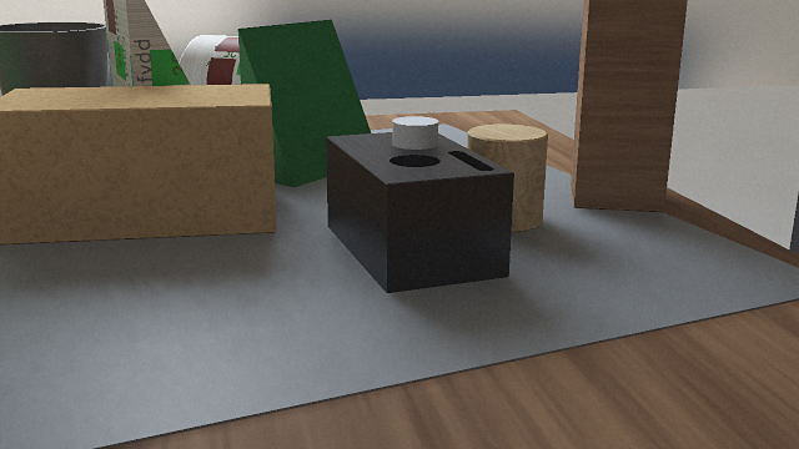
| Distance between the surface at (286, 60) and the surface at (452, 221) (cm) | 22.5 |
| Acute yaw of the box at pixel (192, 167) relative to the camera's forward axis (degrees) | 81 |
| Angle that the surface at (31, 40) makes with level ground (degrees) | 82 |
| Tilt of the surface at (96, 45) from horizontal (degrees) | 82 |
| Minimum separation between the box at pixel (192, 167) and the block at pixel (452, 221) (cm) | 2.7 |
